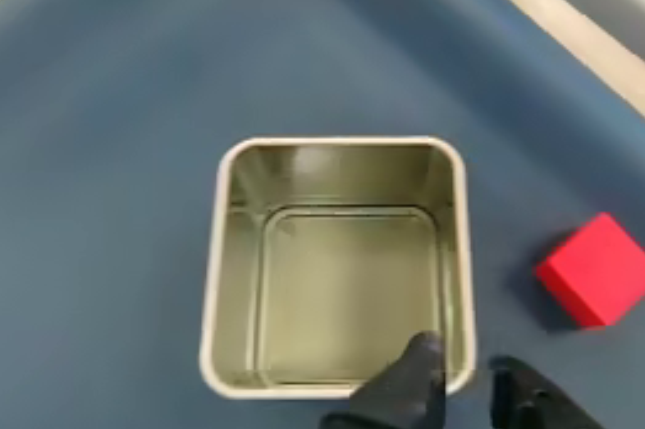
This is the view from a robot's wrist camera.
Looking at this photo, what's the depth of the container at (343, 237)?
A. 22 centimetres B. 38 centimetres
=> A
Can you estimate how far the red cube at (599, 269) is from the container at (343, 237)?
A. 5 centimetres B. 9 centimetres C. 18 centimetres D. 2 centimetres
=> B
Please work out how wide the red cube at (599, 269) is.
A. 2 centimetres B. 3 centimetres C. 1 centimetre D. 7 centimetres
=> B
